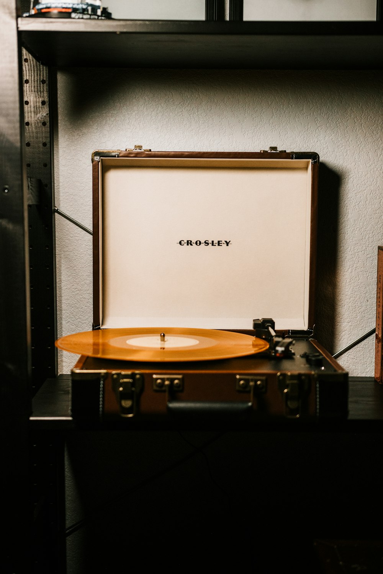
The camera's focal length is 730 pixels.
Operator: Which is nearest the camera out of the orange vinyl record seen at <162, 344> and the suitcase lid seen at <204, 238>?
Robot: The orange vinyl record.
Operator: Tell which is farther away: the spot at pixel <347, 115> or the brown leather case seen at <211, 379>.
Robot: The spot at pixel <347, 115>.
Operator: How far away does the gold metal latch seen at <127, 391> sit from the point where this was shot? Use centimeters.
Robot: Around 94.6cm.
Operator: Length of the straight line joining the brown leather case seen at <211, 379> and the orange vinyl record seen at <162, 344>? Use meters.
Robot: Around 0.106m.
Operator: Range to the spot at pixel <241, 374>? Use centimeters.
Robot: Around 94.6cm.
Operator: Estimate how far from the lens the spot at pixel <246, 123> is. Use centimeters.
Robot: Around 120.2cm.
